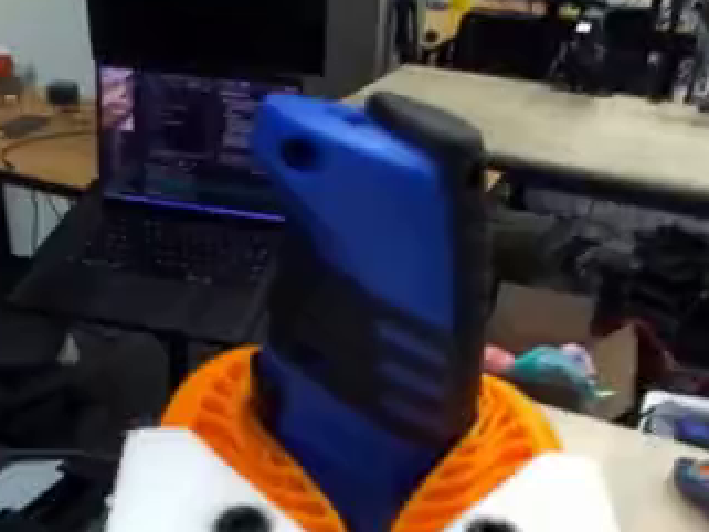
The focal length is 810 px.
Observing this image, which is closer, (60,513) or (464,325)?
(464,325)

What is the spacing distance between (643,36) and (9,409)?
336.4 cm

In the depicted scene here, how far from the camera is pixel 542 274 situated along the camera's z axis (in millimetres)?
2540

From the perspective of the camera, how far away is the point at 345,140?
153 mm

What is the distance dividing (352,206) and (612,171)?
6.137 ft

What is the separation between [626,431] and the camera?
0.84 meters

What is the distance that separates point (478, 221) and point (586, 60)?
2490 millimetres

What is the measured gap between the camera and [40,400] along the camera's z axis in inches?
84.80

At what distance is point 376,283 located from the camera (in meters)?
0.16

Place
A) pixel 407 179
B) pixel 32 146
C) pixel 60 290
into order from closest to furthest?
pixel 407 179 < pixel 60 290 < pixel 32 146

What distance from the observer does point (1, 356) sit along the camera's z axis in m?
1.61

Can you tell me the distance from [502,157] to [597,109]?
595mm

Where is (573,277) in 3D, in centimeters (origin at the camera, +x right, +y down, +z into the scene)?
(71.0, 3.7, 263.1)

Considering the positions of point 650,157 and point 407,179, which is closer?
point 407,179

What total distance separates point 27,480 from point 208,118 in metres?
0.75

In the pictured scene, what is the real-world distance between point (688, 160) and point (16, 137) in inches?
63.74

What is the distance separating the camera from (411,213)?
0.509 feet

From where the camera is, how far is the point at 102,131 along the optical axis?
3.808 ft

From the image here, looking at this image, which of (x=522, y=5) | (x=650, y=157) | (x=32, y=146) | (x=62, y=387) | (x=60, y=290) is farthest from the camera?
(x=522, y=5)

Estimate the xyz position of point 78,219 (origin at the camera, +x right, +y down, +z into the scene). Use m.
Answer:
(-0.396, -0.066, 1.161)

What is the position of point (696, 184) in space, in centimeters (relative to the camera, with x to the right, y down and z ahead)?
(79.0, -18.8, 188.3)

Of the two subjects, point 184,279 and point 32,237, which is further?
point 32,237

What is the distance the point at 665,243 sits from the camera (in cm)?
256.5
